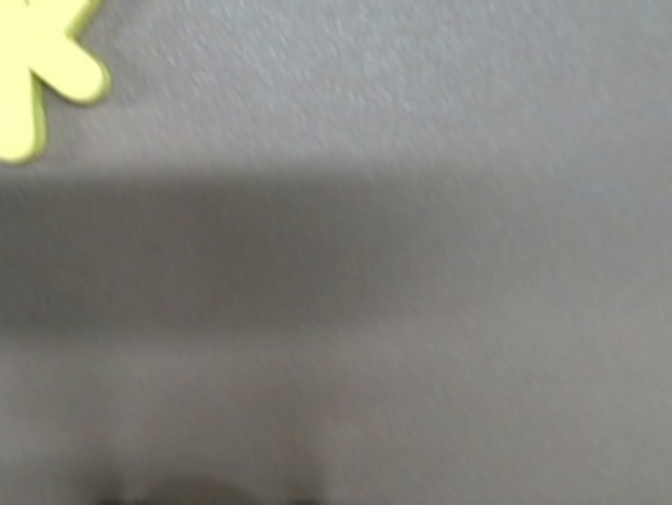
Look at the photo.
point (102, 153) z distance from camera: 0.139 m.
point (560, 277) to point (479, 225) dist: 0.018 m.
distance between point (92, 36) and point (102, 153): 0.020 m.
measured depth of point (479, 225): 0.148 m.
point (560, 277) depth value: 0.151 m.
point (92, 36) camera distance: 0.136 m.
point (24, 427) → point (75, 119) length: 0.057 m.
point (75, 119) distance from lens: 0.138 m.
